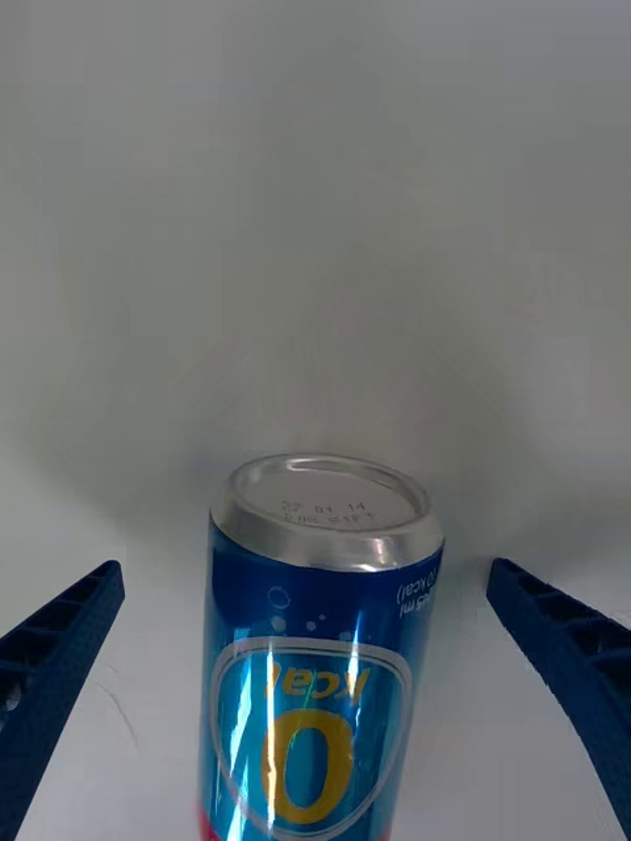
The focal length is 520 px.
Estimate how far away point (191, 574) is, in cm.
15.8
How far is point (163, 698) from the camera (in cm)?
17.2
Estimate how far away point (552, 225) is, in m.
0.12
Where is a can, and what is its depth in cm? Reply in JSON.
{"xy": [324, 657], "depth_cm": 9.6}
